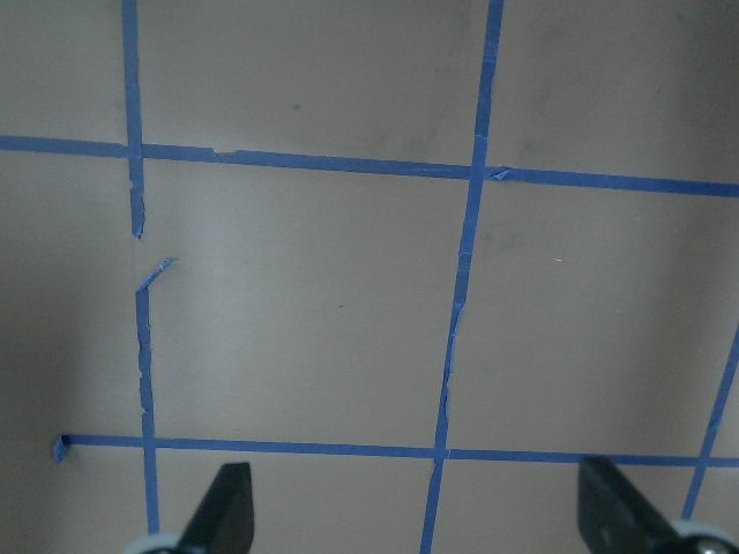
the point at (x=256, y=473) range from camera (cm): 46.1
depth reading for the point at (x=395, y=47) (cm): 36.3
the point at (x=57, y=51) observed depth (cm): 35.5
